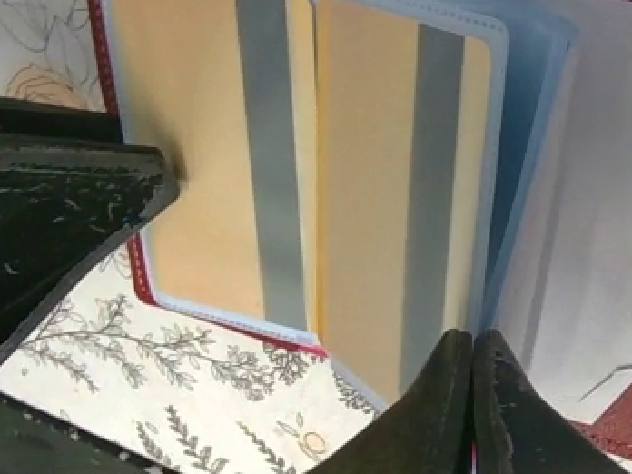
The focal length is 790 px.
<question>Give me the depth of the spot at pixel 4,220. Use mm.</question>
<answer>Around 181 mm.</answer>
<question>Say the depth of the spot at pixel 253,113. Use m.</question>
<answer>Its depth is about 0.19 m.</answer>
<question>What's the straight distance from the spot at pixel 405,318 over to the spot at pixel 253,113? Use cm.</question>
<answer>It comes to 6 cm.</answer>
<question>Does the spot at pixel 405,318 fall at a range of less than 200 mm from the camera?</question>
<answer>Yes</answer>
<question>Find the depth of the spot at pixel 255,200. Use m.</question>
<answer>Roughly 0.20 m from the viewpoint.</answer>
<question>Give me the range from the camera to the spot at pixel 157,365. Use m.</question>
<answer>It's 0.26 m away.</answer>
